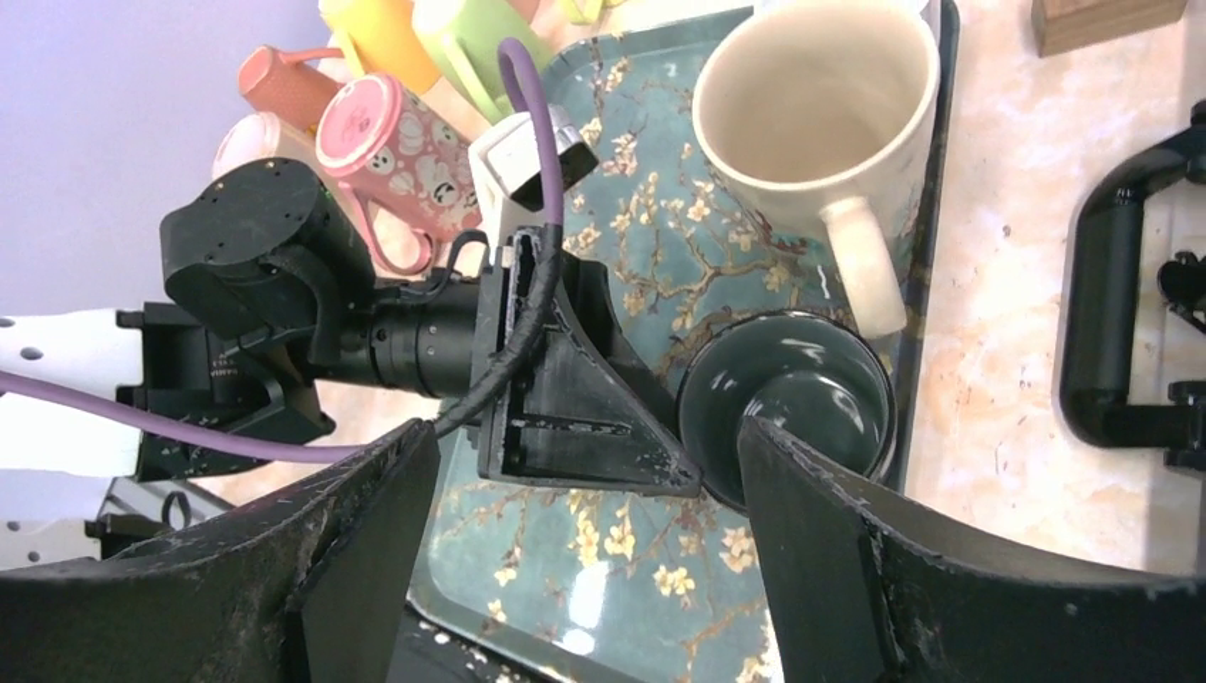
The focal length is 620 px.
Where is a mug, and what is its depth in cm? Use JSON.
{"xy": [818, 78], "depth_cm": 28.3}
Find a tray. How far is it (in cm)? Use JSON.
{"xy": [600, 582], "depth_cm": 36.5}
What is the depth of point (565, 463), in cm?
25.0
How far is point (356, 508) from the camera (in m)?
0.101
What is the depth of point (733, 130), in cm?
27.5
